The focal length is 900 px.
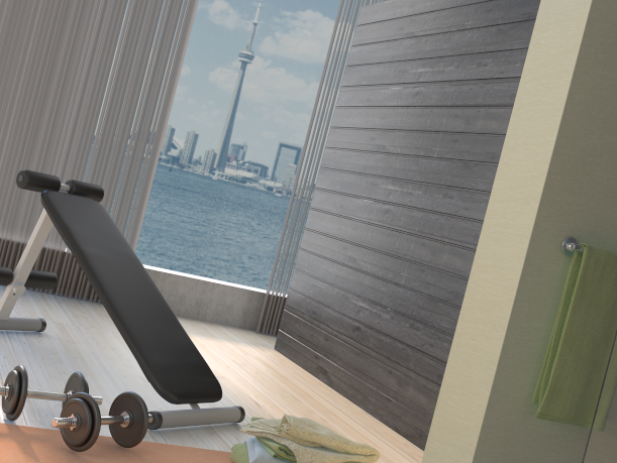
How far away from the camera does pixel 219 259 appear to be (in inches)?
1383

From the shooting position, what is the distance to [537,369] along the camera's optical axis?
86.0 inches

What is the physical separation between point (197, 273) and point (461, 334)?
33307 mm

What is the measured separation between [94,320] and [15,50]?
1.61m

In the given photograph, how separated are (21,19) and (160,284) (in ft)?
5.92

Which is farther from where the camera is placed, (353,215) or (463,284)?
(353,215)

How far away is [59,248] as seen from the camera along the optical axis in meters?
5.34

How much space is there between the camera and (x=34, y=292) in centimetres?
528

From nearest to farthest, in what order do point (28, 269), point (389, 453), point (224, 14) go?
point (389, 453), point (28, 269), point (224, 14)

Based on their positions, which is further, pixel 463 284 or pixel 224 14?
pixel 224 14

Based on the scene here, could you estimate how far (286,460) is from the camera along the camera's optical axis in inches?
110

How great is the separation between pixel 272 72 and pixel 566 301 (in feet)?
110

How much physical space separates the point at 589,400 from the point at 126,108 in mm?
3822

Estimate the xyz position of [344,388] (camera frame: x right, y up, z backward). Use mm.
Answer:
(184, -799, -4564)

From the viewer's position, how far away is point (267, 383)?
4.39 meters

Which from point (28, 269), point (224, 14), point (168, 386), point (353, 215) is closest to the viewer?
point (168, 386)

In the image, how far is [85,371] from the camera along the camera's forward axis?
12.1 ft

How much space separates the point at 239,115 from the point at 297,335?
99.7 feet

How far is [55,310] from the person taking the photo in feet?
16.0

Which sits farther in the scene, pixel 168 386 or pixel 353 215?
pixel 353 215

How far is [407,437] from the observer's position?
3972 millimetres

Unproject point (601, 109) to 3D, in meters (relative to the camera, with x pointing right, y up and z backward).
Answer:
(0.70, 0.29, -2.16)

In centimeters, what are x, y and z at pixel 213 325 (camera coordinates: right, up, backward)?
(-61, -60, -576)
